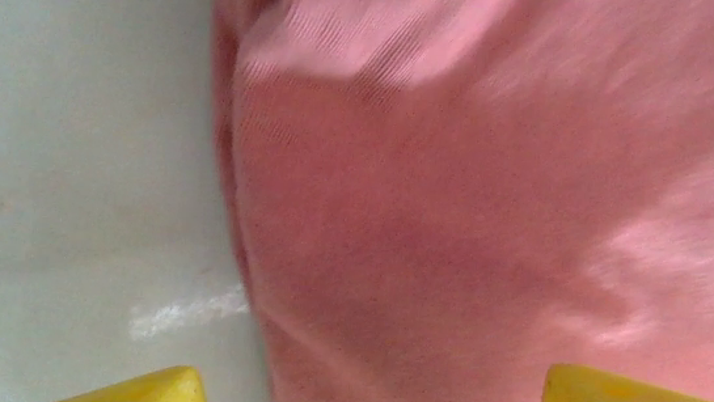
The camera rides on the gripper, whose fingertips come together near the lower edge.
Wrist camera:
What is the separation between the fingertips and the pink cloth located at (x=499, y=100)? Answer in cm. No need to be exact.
6 centimetres
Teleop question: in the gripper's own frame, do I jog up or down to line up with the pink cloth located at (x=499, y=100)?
up
